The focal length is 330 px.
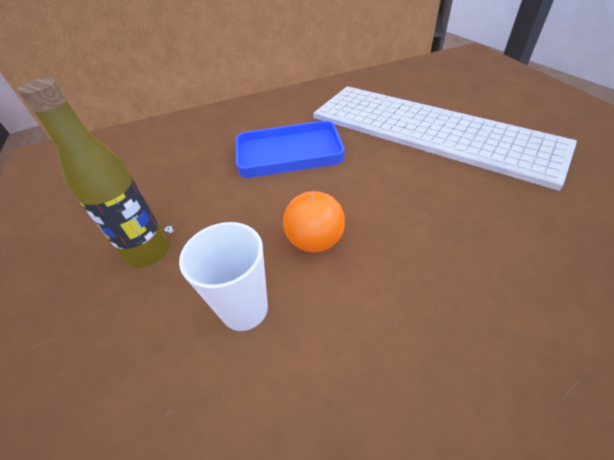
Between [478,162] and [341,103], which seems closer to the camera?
[478,162]

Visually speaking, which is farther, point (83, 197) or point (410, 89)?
point (410, 89)

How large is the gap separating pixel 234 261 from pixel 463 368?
25.9cm

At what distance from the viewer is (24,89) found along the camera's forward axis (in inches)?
11.34

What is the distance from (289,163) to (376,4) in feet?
2.19

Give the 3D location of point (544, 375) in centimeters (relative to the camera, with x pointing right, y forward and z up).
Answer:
(22.8, 32.0, -14.0)

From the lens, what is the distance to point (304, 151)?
59.2 cm

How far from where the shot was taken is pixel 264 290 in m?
0.35

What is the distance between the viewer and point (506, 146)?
1.766ft

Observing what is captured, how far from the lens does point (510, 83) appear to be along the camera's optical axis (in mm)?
714

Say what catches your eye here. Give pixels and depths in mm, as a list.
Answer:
- bottle [97, 178]: 341 mm
- tray [288, 149]: 600 mm
- keyboard [454, 136]: 568 mm
- cup [226, 264]: 369 mm

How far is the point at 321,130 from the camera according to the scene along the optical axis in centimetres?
63.4

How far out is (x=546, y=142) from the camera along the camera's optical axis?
0.54 m

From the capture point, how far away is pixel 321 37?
0.93 meters

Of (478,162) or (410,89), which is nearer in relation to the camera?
(478,162)

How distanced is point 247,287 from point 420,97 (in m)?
0.59

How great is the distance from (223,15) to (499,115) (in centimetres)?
66.8

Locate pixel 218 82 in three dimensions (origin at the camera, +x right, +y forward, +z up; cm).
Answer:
(-24.2, 91.1, 40.4)
